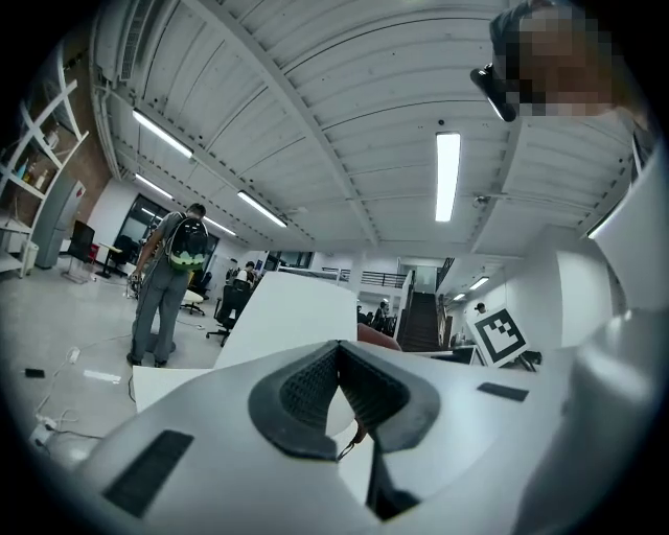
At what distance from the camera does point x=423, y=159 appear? 60.4 inches
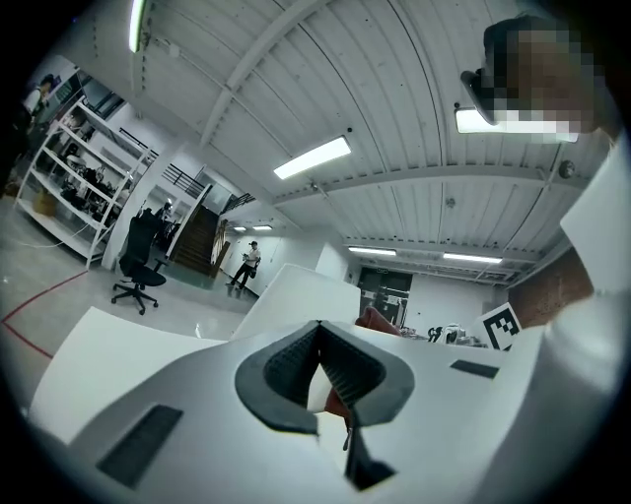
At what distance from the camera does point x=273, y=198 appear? 140.2 inches
